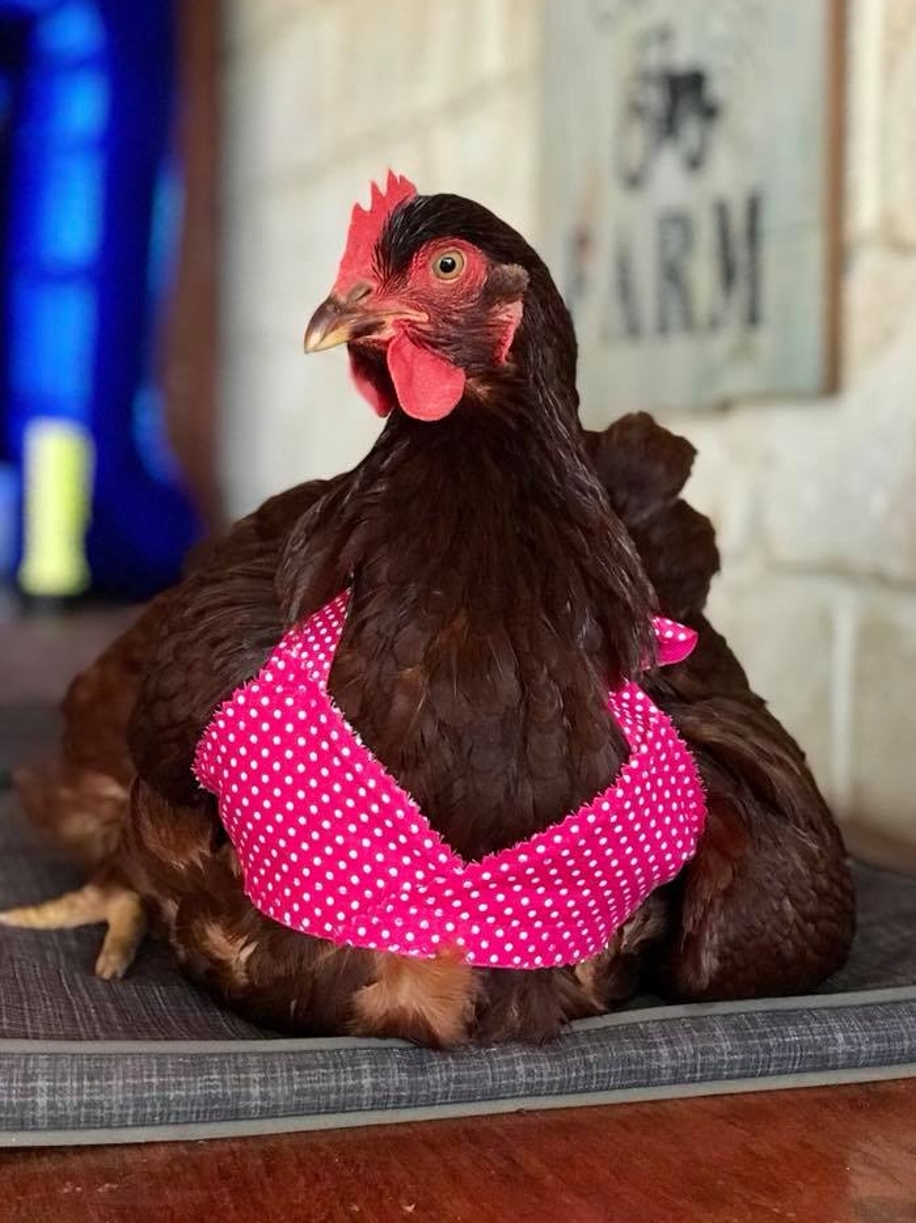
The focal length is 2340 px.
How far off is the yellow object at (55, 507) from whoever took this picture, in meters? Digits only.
2.35
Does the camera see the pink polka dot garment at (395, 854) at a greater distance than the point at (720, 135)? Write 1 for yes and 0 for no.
0
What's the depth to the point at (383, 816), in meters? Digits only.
0.82
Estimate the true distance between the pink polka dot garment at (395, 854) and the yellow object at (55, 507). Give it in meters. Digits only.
1.58
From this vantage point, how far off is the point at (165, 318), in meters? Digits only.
2.39
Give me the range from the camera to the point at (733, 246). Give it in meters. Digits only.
1.37
